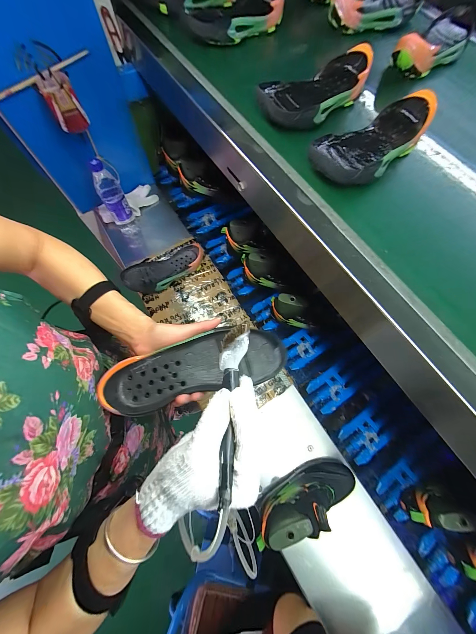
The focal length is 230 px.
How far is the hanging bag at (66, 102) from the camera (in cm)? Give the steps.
Opposite edges: (47, 71), (78, 134)
Physical size ≈ 16.4 cm
Size in pixels = √((78 − 47)² + (134 − 71)²) = 70 px
Distance = focal length × physical size ÷ size in pixels = 230 × 16.4 ÷ 70 = 53.9 cm
